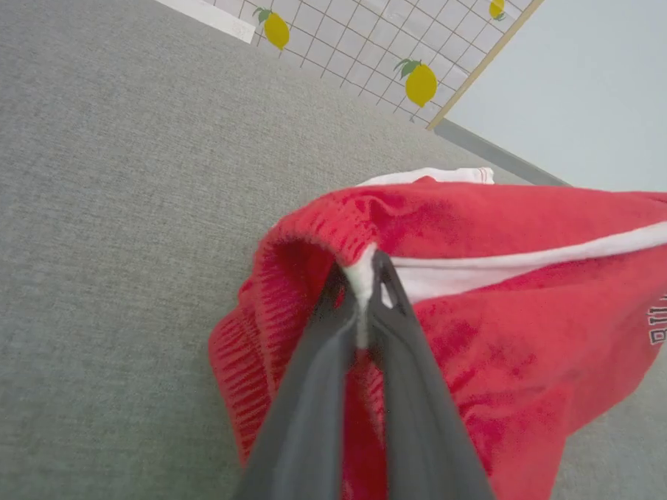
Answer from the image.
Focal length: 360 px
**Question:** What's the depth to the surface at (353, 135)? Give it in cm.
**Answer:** About 28.6 cm.

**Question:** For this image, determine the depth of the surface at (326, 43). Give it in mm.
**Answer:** Close to 758 mm.

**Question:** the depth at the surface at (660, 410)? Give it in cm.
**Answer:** It's roughly 28.0 cm from the lens.

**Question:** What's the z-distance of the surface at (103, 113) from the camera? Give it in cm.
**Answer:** The depth is 18.5 cm.

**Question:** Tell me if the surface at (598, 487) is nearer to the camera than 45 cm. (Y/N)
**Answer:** Y

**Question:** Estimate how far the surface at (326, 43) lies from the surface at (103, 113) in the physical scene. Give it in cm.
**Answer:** Close to 69.0 cm.

